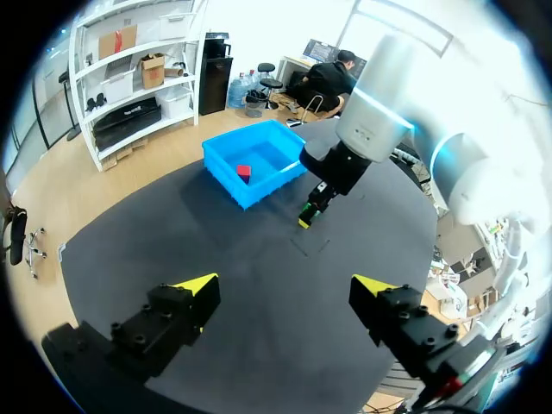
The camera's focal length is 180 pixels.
quick q: the red cube at (243, 172) under 16 cm from the cam? Answer yes or no.
=> No
Tell me the distance from the camera to the surface at (188, 152). Tell me briefly.
=> 135.2 cm from the camera.
Pick the farther one: the surface at (240, 67) or the surface at (183, 247). Answer in a sentence.
=> The surface at (240, 67) is the more distant one.
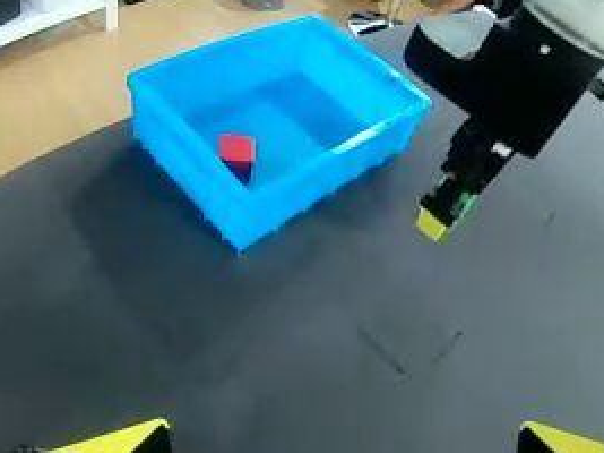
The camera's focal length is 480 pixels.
quick q: the surface at (245, 415) under 60 cm from the cam? Answer yes or no.
=> Yes
Tell me the distance from the camera to the surface at (91, 397). Tell me briefly.
=> 27.4 cm from the camera.
Pick the farther one: the surface at (566, 408) or the box at (279, 130). Answer in a sentence.
=> The box at (279, 130) is the more distant one.
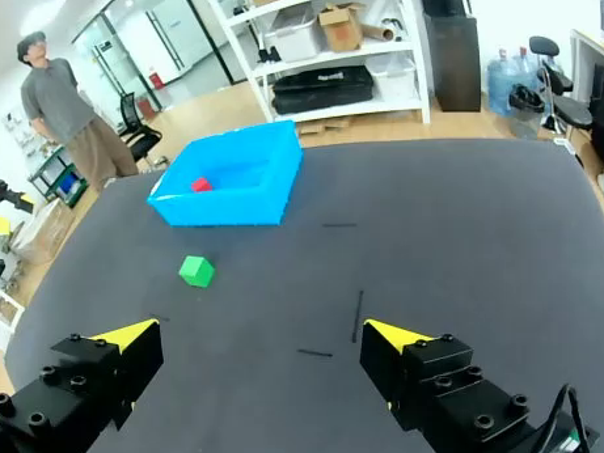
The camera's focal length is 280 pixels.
quick q: the small bright green cube at (197, 270) under 40 cm from the cam? Answer yes or no.
=> Yes
Tell me the distance from the camera to the blue plastic box at (222, 207). Tell me briefly.
=> 37.7 cm from the camera.
Pick the farther one: the little red cube at (203, 183) or the surface at (112, 28). Answer in a sentence.
=> The surface at (112, 28) is the more distant one.
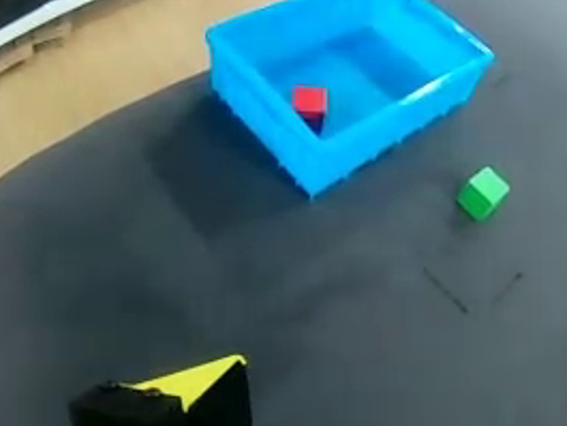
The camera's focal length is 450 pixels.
quick q: the box at (285, 127) under 20 cm from the cam? Answer yes or no.
=> No
Tell me the distance from the camera to the surface at (313, 20). Tell me briefly.
=> 43.2 cm from the camera.
Pick the farther one: the surface at (349, 294) or the surface at (178, 414). Answer in a sentence.
=> The surface at (349, 294) is the more distant one.
